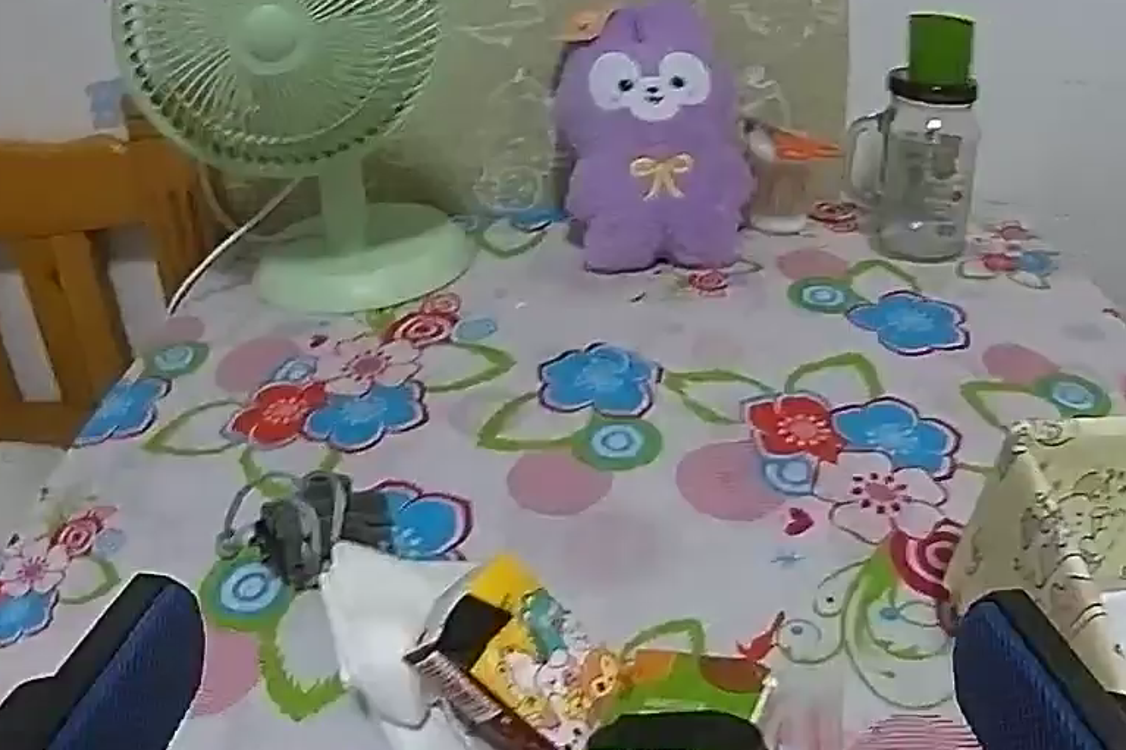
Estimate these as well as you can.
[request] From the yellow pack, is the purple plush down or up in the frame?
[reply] up
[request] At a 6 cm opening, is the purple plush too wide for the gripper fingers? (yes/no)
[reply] yes
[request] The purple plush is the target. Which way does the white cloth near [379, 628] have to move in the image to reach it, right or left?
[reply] right
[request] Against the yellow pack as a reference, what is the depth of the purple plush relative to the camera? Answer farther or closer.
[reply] farther
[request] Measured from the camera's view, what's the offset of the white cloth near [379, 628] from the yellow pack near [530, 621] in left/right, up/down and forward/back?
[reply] left 5.3 cm / down 0.5 cm / forward 0.1 cm
